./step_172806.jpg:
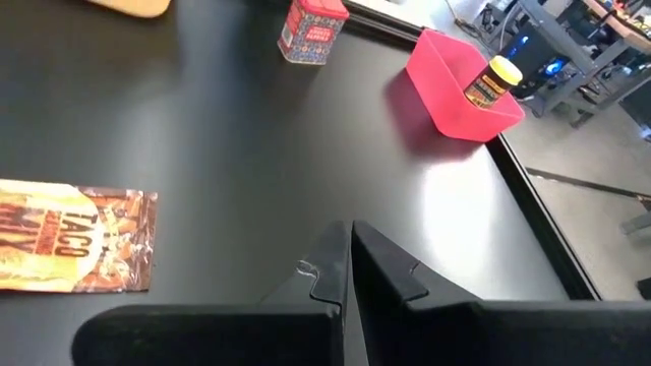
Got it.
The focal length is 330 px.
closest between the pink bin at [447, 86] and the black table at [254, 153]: the black table
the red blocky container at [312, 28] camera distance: 16.5 inches
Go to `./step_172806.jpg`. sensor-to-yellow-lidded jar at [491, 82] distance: 18.6 inches
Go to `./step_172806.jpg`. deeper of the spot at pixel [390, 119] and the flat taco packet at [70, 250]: the spot at pixel [390, 119]
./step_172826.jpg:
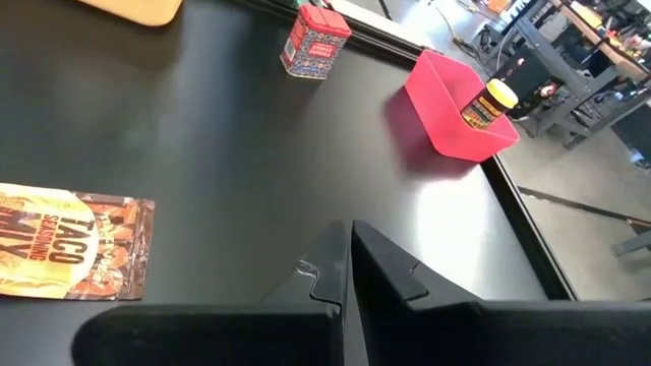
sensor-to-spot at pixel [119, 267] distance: 9.0 inches
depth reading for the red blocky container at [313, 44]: 16.8 inches
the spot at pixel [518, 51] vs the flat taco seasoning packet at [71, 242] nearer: the flat taco seasoning packet at [71, 242]
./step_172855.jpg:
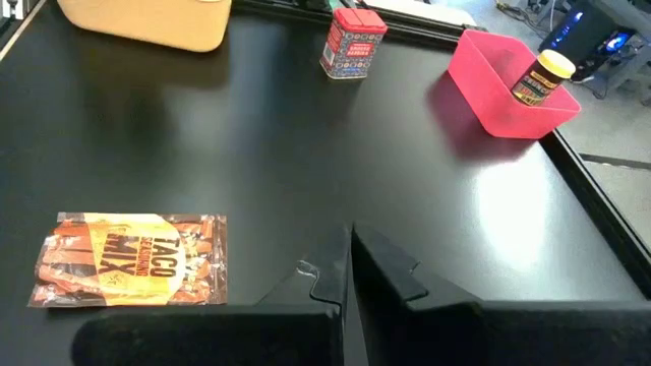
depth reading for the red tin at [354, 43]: 17.1 inches
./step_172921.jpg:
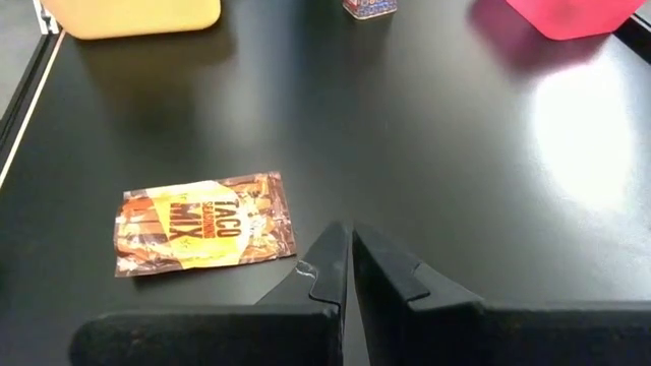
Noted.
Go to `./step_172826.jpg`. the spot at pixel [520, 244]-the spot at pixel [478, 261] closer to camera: the spot at pixel [478, 261]
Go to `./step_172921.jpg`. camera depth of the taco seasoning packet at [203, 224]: 9.9 inches
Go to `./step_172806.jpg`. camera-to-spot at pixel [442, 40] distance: 22.1 inches
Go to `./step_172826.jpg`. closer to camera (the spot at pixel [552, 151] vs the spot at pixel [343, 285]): the spot at pixel [343, 285]
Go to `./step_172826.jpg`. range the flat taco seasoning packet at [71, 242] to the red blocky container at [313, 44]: 13.3 inches
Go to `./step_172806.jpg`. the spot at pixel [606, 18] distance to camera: 102.1 inches
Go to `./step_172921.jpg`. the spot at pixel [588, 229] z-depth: 10.6 inches
